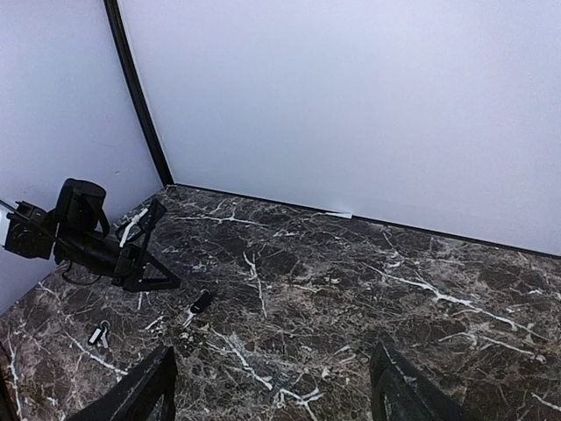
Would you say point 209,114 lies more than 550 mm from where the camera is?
yes
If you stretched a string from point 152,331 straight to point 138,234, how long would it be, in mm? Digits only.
163
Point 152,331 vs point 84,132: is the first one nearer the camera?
yes
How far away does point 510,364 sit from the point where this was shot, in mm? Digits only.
268
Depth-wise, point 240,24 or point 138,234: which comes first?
point 138,234
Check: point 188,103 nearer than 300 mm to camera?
no
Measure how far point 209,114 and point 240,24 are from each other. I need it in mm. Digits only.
251
